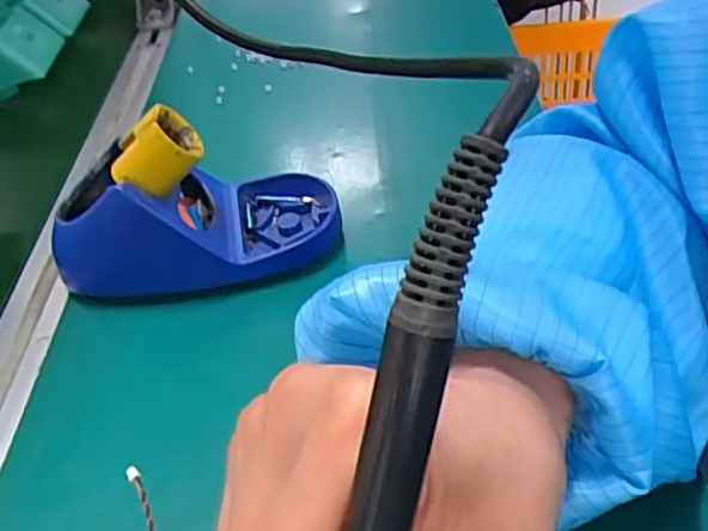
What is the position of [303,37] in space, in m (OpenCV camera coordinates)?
(-0.054, -0.243, 0.771)

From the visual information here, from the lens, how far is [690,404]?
28.2 cm

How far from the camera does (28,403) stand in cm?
35.8

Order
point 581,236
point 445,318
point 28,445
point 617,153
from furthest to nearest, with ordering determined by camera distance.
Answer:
point 28,445 → point 617,153 → point 581,236 → point 445,318

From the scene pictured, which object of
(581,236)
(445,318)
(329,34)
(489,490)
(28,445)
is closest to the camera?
(445,318)

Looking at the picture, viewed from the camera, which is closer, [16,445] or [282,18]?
[16,445]

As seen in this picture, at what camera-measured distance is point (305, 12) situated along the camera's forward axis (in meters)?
0.752

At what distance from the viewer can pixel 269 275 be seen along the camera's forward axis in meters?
0.397

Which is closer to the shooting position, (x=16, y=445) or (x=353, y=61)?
(x=353, y=61)

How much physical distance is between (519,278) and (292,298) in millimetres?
197

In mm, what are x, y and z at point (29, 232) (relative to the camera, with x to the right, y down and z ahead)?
(-215, -22, 480)

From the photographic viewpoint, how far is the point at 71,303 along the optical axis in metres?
0.408

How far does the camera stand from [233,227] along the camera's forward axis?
0.413 m

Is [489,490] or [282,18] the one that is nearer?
[489,490]

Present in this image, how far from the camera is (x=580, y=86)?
1497mm

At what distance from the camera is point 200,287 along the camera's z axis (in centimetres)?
39.6

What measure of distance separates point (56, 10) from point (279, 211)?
1.236ft

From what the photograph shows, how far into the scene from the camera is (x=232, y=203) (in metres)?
0.431

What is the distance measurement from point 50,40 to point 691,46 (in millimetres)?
542

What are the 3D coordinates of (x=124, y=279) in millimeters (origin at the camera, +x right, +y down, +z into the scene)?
(-124, 7, 393)

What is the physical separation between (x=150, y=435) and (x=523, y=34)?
117.5 cm

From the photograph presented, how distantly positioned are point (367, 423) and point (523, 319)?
2.86 inches

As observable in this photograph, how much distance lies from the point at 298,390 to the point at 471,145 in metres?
0.071
